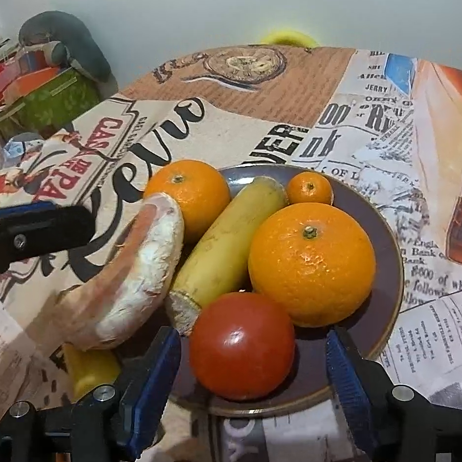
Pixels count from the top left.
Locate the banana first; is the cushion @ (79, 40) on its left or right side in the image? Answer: Left.
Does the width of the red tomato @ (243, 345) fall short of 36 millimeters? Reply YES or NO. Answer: NO.
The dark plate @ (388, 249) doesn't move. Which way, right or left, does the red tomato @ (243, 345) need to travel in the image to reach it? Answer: Right.
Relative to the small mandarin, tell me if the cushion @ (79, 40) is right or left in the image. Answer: Left.
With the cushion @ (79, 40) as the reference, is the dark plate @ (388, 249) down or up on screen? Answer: Down.
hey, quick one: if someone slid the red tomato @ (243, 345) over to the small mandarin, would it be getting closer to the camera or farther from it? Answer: Farther.
